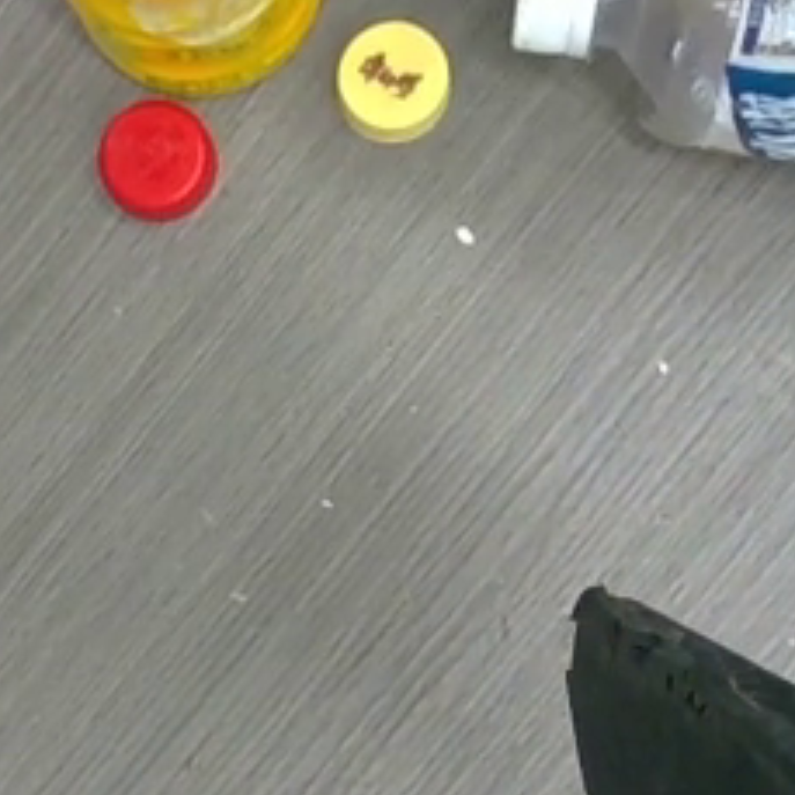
Where would you grab the red cap at column 154, row 151, its left or right side, to pull it out toward the nearest side edge of the image?
=> left
To push the red cap at column 154, row 151 off the farther of the photo's left and right edges, which side of it do I poke, right or left?
=> left
